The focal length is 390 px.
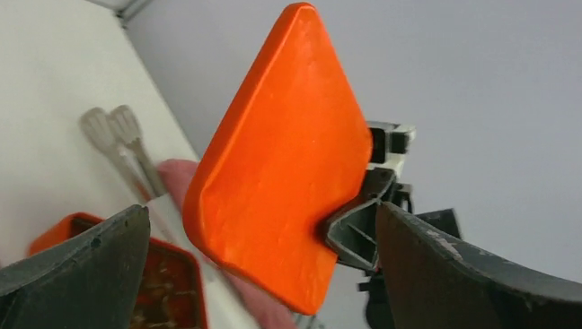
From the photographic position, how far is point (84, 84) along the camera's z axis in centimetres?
55.6

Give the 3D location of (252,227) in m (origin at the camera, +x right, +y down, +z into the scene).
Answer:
(-0.024, 0.039, 0.242)

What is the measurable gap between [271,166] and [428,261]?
16.0cm

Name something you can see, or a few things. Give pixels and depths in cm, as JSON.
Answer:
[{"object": "lid", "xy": [284, 152], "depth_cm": 26.2}, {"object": "box", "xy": [189, 305], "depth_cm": 43.9}]

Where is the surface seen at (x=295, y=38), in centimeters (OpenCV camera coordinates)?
(0.3, -8.3, 25.5)

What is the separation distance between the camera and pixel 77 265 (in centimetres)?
8.8

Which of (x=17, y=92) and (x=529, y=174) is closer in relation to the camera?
(x=17, y=92)

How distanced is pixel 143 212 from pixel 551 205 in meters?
0.745

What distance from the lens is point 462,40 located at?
68.6 centimetres

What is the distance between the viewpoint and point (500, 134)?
69.2cm

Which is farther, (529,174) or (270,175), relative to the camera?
(529,174)

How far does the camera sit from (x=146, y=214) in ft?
0.465

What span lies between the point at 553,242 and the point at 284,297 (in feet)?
2.036

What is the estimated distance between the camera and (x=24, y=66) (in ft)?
1.538

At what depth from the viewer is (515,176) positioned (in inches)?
27.38

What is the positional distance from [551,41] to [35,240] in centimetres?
78.3

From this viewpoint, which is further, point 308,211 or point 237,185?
point 308,211

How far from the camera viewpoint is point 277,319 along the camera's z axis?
0.626 metres
